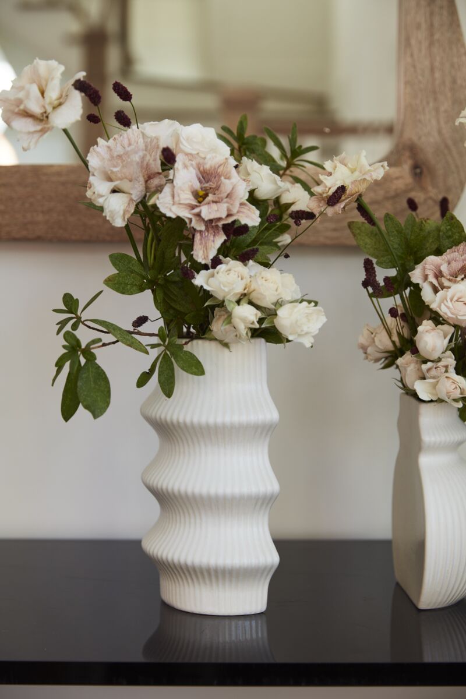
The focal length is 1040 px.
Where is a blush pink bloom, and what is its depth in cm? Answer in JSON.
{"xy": [206, 199], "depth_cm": 90.7}
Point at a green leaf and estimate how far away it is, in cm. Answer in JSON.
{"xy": [122, 335], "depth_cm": 94.5}
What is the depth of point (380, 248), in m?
1.092
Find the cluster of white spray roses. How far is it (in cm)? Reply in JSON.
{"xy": [258, 303], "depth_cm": 95.2}
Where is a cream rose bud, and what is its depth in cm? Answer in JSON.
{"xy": [225, 280], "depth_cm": 92.6}
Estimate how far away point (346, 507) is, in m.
1.317
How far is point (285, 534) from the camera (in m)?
1.319
